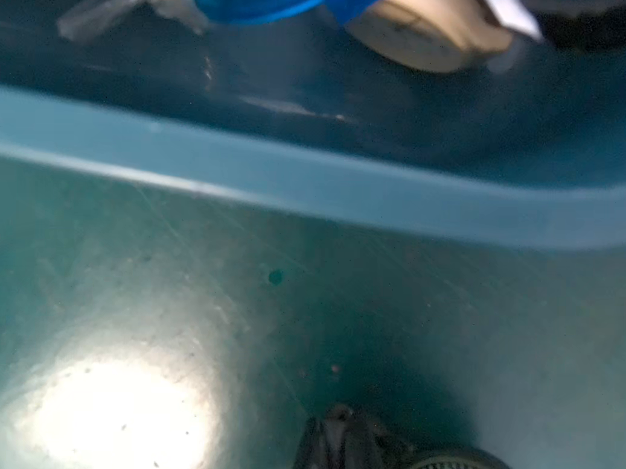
Q1. Estimate how far pixel (460,9) lies from pixel (342,85) in the physical scene. Measure in mm.
A1. About 38 millimetres

Q2. Distance of pixel (418,424) from the lens? Measure in mm.
A2. About 110 millimetres

Q3. So is pixel (460,9) further from the camera than 130 millimetres, would you say?
A3. No

Q4. distance camera pixel (342,85)
Measure in mm.
A4. About 101 millimetres

Q5. Tell me the distance from the viewpoint to pixel (136,426). Measure in mm.
A5. About 108 millimetres

Q6. Along the viewing direction, how far away is pixel (342,325)? Measure in mm.
A6. About 108 millimetres

Q7. i need the depth for pixel (302,394)
Measure in mm.
A7. About 108 millimetres

